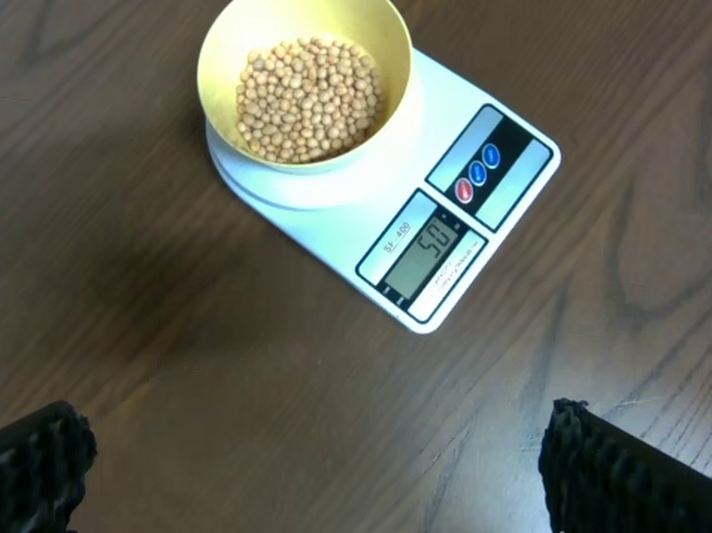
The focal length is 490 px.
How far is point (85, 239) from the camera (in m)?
0.347
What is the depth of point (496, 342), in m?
0.301
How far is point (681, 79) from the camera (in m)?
0.323
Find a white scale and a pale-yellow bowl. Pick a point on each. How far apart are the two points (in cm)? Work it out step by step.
White scale: pixel (408, 217), depth ≈ 30.3 cm
Pale-yellow bowl: pixel (261, 20), depth ≈ 29.1 cm
Gap in the image plane ≈ 14.8 cm
Depth gap = 30.3 - 29.1 = 1.2 cm
Distance = sqrt(gap in the image plane^2 + depth gap^2) = sqrt(14.8^2 + 1.2^2) = 14.8 cm
